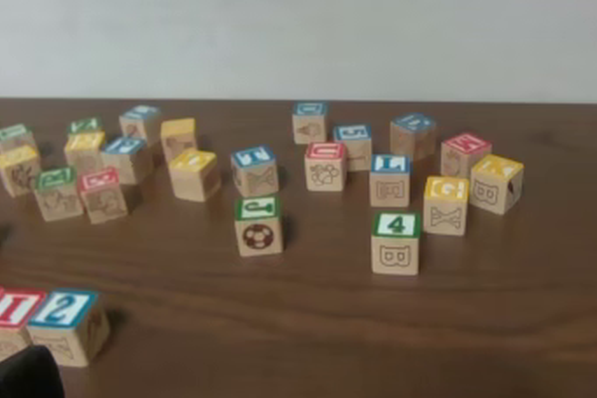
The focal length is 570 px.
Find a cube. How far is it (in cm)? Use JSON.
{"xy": [496, 172], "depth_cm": 42.0}
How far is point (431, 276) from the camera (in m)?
0.374
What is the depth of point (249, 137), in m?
0.564
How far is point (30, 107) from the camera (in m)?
0.654
